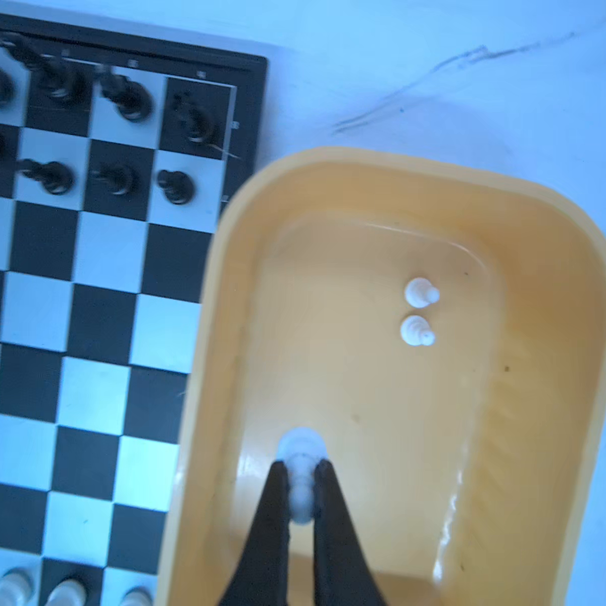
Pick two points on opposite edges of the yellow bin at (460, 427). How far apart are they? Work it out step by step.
Actual span ≈ 16.1 cm
Edge pixels: (193, 367), (600, 430)
Span in pixels = √((600 - 193)² + (430 - 367)²) = 412 px
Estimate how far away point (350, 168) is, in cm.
13.5
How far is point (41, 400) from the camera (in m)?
0.183
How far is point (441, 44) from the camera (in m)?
0.190
